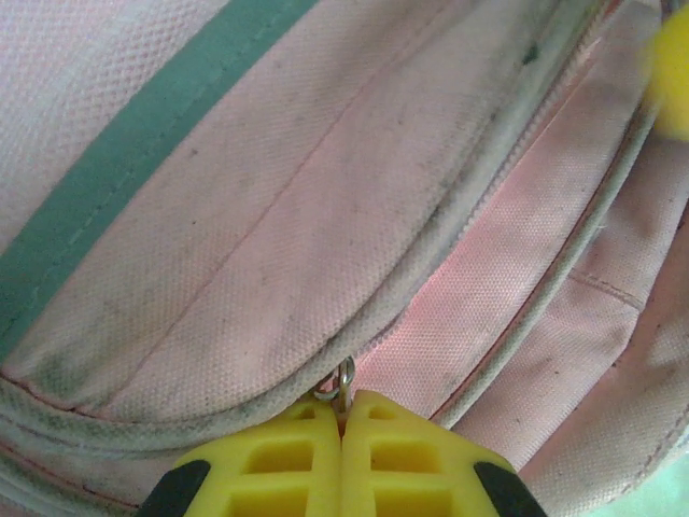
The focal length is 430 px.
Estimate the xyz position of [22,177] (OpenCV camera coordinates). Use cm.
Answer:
(-5.4, -1.5, 7.2)

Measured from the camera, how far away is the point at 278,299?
8.0 centimetres

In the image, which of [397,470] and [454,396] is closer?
[397,470]

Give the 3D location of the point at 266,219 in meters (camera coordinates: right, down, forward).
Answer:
(-0.014, -0.009, 0.086)

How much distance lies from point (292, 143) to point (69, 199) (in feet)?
0.141

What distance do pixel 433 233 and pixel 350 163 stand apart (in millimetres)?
22

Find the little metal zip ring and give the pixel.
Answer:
(345, 374)

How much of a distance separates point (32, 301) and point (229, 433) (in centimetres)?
4.0

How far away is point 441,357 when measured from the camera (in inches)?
4.20

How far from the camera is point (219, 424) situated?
2.83 inches

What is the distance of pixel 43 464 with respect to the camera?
74mm

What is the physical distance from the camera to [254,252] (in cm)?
8.3

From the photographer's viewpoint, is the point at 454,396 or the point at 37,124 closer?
the point at 37,124

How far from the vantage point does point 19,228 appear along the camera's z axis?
0.234 feet

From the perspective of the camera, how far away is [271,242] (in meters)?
0.084

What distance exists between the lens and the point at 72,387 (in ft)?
0.233
